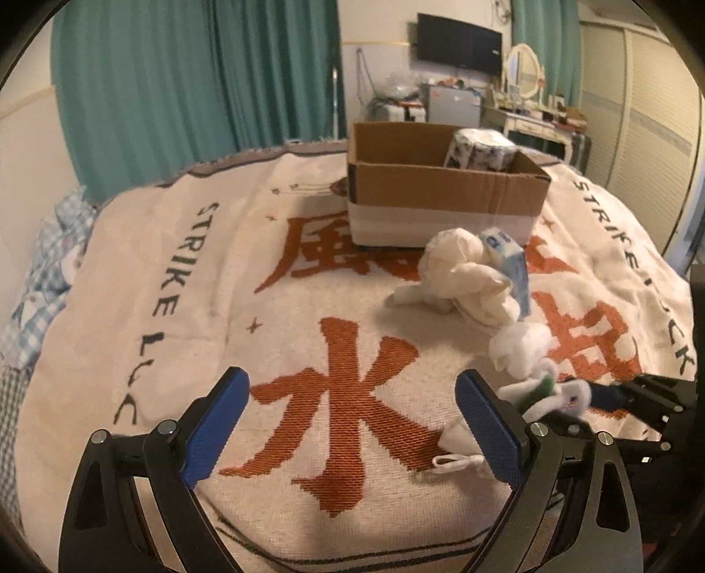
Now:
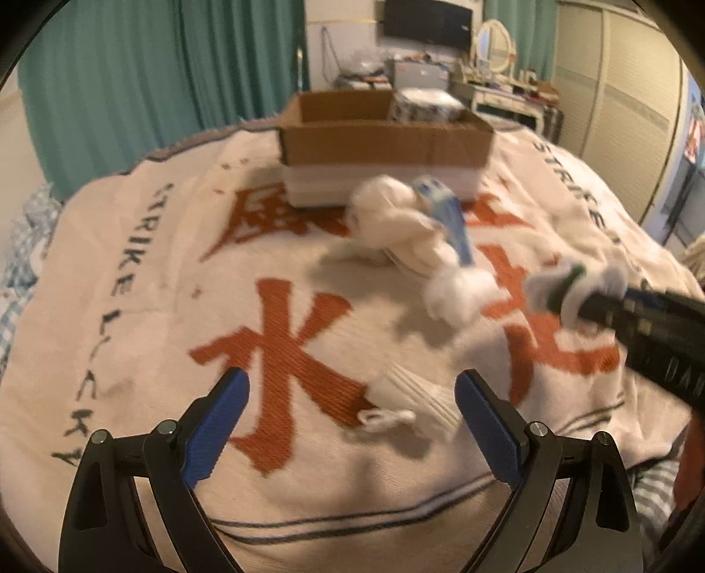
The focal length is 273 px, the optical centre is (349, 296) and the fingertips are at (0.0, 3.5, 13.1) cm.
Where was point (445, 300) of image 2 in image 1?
[512, 355]
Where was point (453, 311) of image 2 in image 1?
[518, 365]
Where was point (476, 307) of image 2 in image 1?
[536, 361]
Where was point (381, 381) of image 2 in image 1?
[451, 428]
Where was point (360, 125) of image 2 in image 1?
[432, 170]
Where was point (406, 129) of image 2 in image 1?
[474, 176]
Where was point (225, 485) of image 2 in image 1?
[293, 524]
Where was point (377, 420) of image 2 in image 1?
[448, 463]
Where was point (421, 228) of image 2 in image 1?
[492, 283]
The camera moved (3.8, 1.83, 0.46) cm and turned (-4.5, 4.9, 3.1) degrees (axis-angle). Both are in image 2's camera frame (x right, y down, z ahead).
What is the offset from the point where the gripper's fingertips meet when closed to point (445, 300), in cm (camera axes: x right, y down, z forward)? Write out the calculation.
In image 1: (512, 355)
Lens distortion: too large to triangulate
Estimated depth ≈ 17.0 cm
Right of the camera ≈ 6.3 cm
Down from the camera ≈ 0.2 cm
From the fingertips = (right, down, depth) - fingertips = (6.3, 0.2, 17.0) - (0.0, 3.5, 13.1) = (6.3, -3.3, 3.9) cm
Between the fingers? no
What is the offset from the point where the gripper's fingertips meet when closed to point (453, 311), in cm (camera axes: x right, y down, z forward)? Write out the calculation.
In image 1: (518, 365)
Lens distortion: too large to triangulate
Estimated depth ≈ 16.8 cm
Right of the camera ≈ 6.8 cm
Down from the camera ≈ 1.0 cm
From the fingertips = (right, down, depth) - fingertips = (6.8, 1.0, 16.8) - (0.0, 3.5, 13.1) = (6.8, -2.5, 3.7) cm
Between the fingers? no
